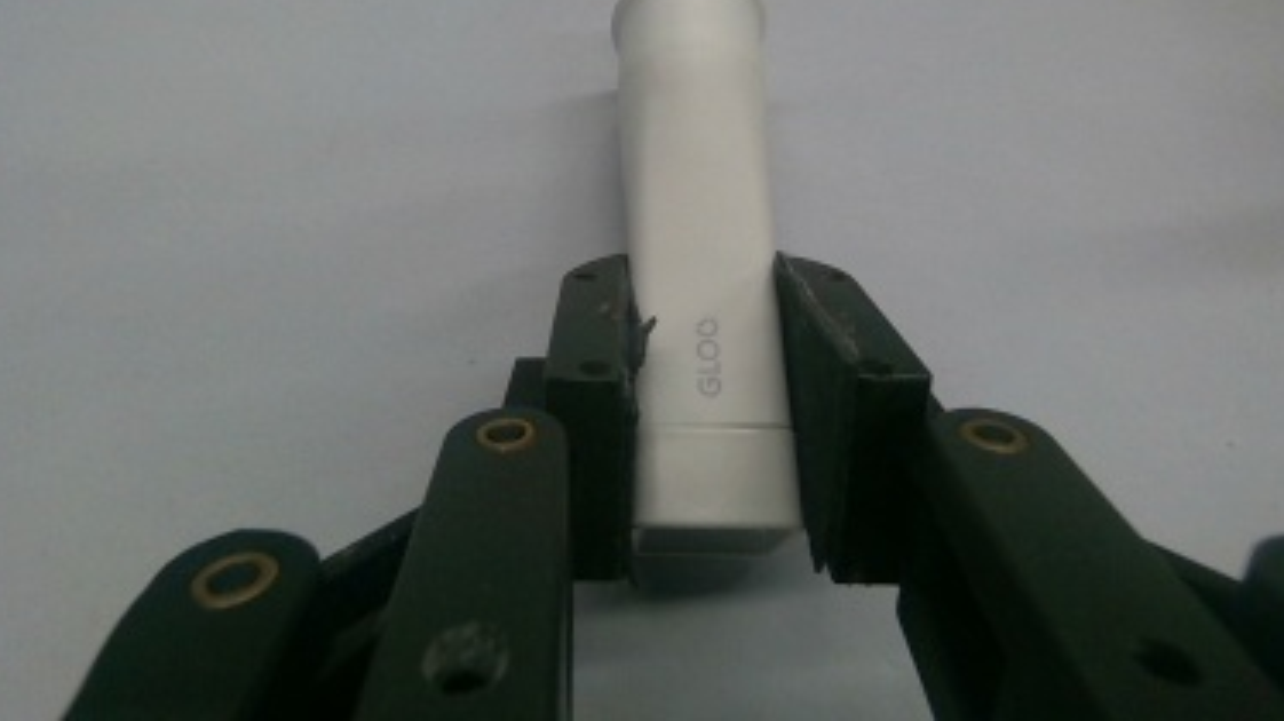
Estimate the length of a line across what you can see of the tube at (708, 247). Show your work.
Physical span ≈ 1.8 cm
Endpoints: (631, 251), (775, 245)
Span in the image = √((775 − 631)² + (251 − 245)²) = 144 px
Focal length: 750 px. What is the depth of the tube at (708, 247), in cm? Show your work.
Distance from the camera = focal length × physical span / span in the image = 750 × 1.8 / 144 = 9.4 cm
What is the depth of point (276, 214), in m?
0.123
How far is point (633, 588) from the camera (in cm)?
9.8
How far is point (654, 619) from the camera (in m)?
0.096
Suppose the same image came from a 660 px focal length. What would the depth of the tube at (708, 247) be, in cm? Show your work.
Distance from the camera = focal length × physical span / span in the image = 660 × 1.8 / 144 = 8.2 cm
